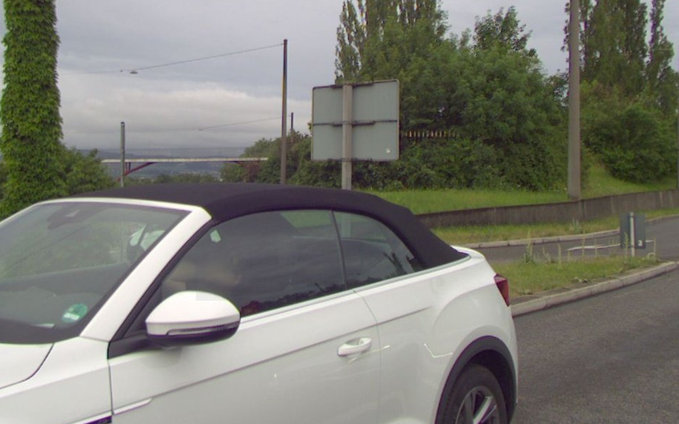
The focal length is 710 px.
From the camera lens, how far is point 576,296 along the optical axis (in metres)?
11.1

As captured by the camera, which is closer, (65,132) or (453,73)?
(65,132)

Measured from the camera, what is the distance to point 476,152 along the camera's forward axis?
33784 millimetres

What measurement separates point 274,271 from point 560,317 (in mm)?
5945

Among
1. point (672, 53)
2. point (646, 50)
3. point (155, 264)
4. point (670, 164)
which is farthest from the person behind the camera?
point (646, 50)

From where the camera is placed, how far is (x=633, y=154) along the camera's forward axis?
1932 inches

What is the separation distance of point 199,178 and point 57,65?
12241 millimetres

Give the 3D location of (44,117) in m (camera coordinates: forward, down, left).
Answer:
(13.36, -1.82, 5.89)

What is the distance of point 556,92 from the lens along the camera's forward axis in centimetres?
3593

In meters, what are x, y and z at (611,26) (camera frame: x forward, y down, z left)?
(73.09, -17.26, -25.56)

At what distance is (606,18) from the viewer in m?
72.1

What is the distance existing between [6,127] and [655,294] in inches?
467

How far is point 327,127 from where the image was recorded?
1483 centimetres

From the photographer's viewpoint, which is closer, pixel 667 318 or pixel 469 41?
pixel 667 318

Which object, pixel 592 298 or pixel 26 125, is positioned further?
pixel 26 125

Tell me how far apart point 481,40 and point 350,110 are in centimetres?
2633

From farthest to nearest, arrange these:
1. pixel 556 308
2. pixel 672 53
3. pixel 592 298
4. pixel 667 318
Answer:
pixel 672 53
pixel 592 298
pixel 556 308
pixel 667 318

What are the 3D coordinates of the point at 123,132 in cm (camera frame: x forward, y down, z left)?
(1583, -177, 501)

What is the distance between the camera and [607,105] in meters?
51.0

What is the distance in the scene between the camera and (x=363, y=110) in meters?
14.3

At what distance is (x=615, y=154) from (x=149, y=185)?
1980 inches

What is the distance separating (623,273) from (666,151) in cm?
4202

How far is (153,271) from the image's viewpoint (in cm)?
380
